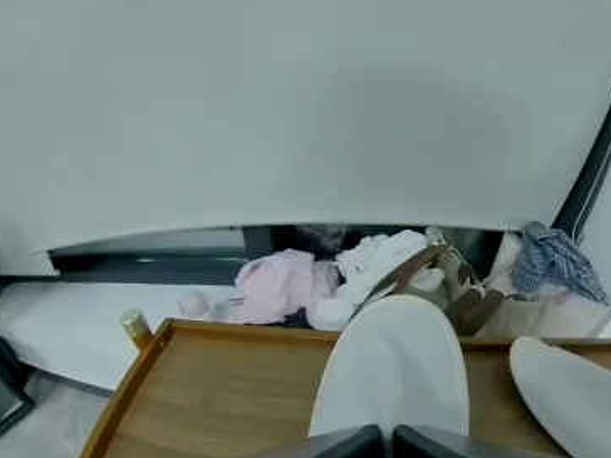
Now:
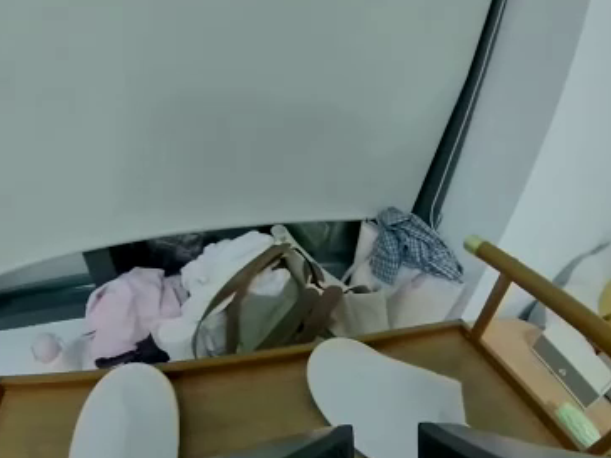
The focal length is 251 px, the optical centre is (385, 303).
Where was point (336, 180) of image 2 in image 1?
[489, 190]
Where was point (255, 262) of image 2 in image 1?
[416, 258]
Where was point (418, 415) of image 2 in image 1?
[608, 415]
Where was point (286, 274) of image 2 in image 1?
[441, 273]
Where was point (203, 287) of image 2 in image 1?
[362, 275]
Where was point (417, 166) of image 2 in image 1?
[562, 183]
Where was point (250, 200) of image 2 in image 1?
[410, 200]
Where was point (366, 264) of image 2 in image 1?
[506, 275]
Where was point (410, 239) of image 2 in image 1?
[557, 255]
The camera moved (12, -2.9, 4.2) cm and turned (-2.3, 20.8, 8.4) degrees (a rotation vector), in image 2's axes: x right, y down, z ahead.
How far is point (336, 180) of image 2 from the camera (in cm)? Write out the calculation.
In image 1: (489, 190)
Lens distortion: too large to triangulate
Estimated depth ≈ 59.4 cm
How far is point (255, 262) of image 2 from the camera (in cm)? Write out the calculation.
In image 1: (416, 258)
Lens distortion: too large to triangulate
Estimated depth ≈ 47.3 cm
